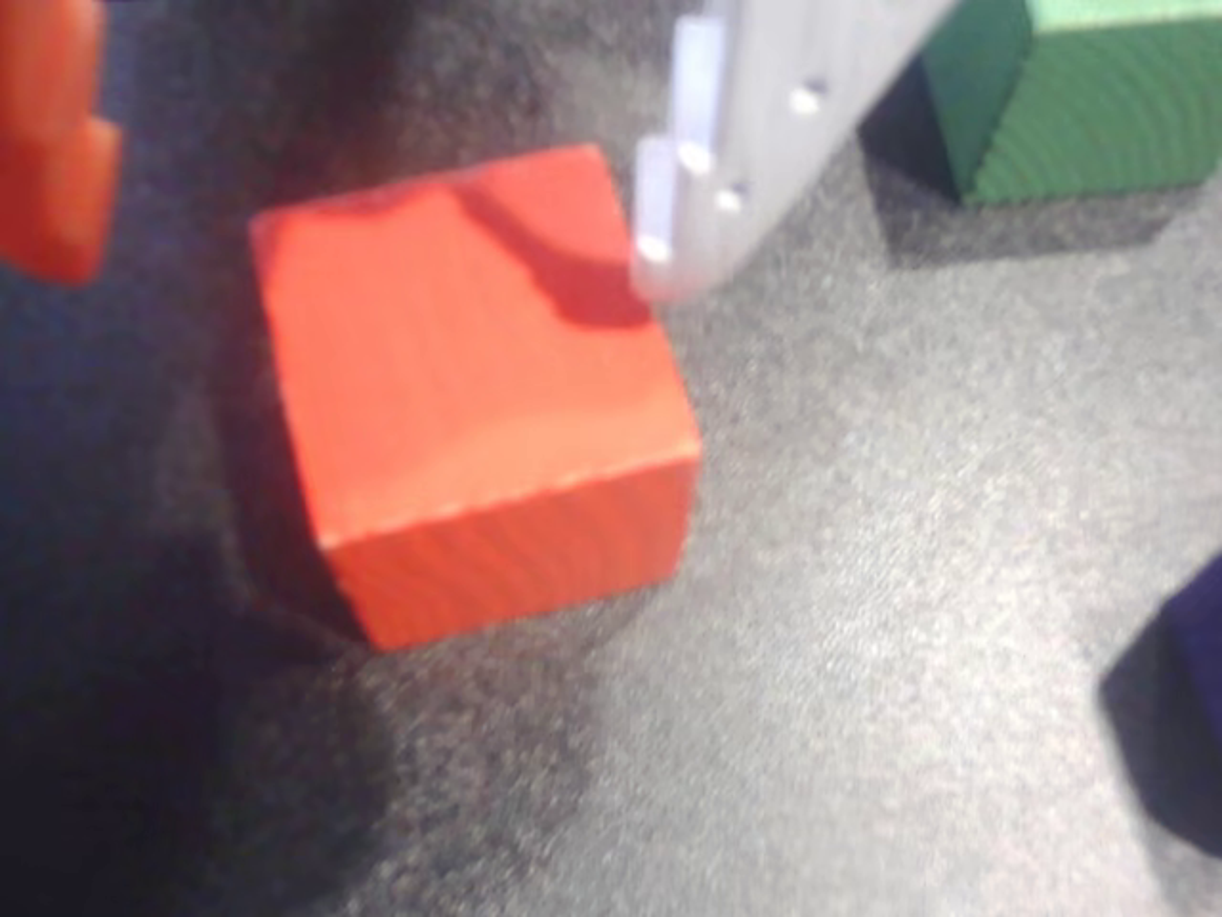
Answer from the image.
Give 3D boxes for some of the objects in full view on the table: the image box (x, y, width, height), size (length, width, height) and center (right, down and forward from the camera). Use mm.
red wooden cube: [252, 147, 449, 503], [33, 31, 30], [-12, -4, 118] mm

